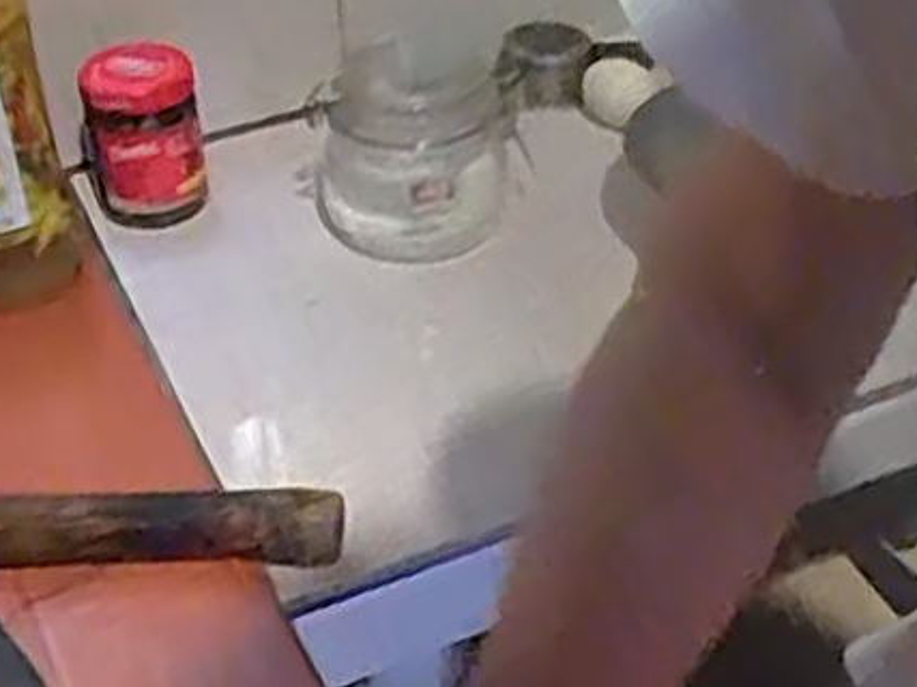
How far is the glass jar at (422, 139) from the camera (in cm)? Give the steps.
Endpoints: (411, 47), (411, 265)
True size ~ 13.1 cm
Size in pixels = 265 - 47 = 218 px
Focal length ~ 1400 px
Distance from the camera = focal length * true size / size in pixels = 1400 * 13.1 / 218 = 84.1 cm
